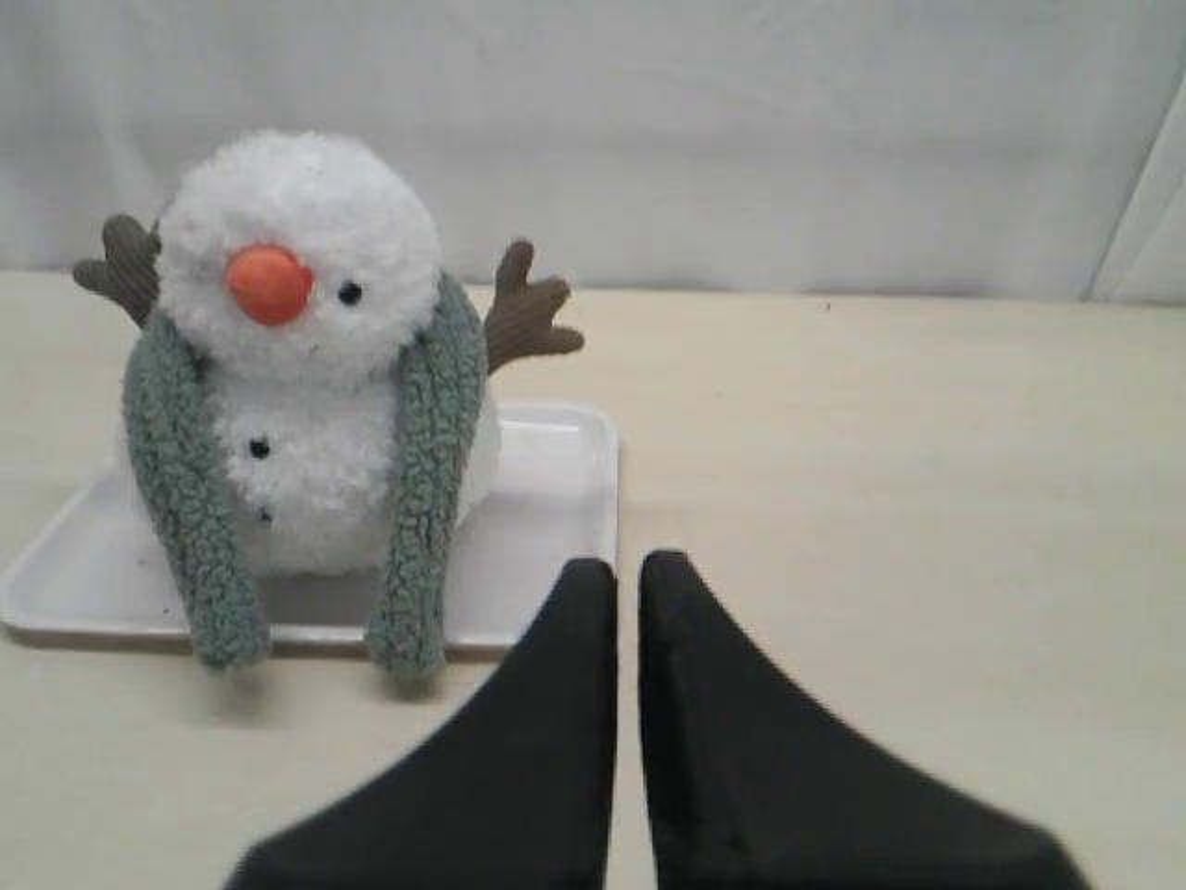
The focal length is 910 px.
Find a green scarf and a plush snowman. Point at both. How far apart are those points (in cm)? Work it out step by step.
Green scarf: pixel (430, 466), depth ~ 34.6 cm
Plush snowman: pixel (317, 436), depth ~ 35.1 cm
Difference across the image ~ 4.5 cm
Depth difference = 35.1 - 34.6 = 0.5 cm
Total distance = sqrt(difference across the image**2 + depth difference**2) = sqrt(4.5**2 + 0.5**2) = 4.5 cm
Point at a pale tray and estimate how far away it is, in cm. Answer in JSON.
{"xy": [553, 486], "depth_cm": 48.0}
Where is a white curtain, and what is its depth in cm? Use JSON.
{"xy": [742, 130], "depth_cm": 64.8}
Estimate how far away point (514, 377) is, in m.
0.583
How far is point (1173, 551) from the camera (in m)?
0.450
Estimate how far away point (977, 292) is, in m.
0.713
